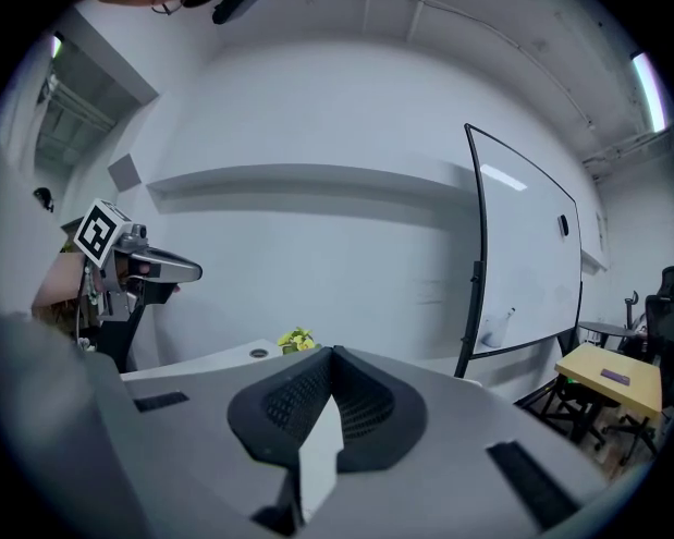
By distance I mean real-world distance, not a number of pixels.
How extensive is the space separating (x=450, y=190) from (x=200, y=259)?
4.222 feet

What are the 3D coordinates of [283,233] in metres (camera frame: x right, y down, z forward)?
(-0.248, -0.167, 0.733)

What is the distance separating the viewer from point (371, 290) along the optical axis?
29.30 inches

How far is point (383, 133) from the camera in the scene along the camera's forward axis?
598 millimetres

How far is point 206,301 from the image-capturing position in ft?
2.396

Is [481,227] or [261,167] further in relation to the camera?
[261,167]

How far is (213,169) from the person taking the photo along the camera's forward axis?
574 millimetres

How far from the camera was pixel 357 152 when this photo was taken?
0.589 metres

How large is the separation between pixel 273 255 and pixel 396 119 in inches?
35.40

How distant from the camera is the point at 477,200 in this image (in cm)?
64.7

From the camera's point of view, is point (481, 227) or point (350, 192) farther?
point (350, 192)

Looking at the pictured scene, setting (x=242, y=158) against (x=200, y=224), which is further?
(x=200, y=224)

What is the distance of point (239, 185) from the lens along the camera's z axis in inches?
28.44

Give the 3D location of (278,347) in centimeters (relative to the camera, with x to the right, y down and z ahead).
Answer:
(-23.0, 30.7, 58.8)

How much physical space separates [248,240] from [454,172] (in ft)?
3.371

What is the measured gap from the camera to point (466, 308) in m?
0.750

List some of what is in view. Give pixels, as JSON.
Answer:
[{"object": "whiteboard", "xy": [532, 254]}]

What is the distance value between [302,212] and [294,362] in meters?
0.735
